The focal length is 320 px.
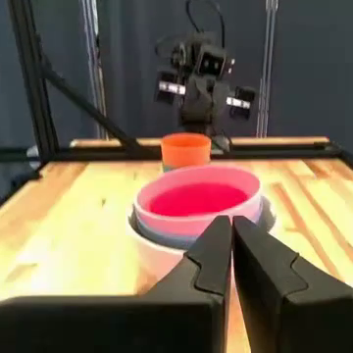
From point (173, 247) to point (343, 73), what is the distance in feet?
4.816

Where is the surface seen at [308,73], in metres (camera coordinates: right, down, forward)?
(0.622, -0.488, 1.445)

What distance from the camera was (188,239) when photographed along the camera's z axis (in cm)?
31.4

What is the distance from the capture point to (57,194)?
64.5cm

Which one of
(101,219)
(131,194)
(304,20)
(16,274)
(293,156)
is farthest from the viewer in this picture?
(304,20)

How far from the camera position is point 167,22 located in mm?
1396

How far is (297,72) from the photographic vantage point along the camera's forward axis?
4.753 feet

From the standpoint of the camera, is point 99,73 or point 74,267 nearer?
point 74,267

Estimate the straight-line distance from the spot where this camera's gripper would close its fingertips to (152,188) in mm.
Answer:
306

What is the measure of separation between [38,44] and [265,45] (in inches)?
41.42

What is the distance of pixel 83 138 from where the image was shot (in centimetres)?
153.1

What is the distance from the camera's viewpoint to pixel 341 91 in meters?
1.457

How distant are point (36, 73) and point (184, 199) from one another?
0.498 meters

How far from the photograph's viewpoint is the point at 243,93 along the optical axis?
0.577m

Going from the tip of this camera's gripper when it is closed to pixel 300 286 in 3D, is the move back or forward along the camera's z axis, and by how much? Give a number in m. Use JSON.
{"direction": "back", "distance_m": 0.049}

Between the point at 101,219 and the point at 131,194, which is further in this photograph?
the point at 131,194

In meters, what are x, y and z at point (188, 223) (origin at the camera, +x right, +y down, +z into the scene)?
(0.013, 0.046, 0.308)

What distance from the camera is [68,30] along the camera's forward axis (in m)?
1.453

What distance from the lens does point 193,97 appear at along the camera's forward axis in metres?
0.557

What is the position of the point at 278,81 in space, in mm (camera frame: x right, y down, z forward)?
(485, -451, 1476)

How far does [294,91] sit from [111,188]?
45.77 inches

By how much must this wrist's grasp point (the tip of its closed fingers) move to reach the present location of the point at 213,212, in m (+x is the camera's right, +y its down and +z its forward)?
(0.032, 0.030, 0.325)

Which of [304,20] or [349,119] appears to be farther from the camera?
[349,119]

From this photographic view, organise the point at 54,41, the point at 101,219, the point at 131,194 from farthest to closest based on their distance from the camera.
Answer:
the point at 54,41 → the point at 131,194 → the point at 101,219

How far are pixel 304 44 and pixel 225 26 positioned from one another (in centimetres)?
37.3

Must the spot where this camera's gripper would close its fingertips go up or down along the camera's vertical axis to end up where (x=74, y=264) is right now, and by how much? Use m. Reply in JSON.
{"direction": "down", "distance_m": 0.100}

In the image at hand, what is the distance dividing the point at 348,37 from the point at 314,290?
164.5 cm
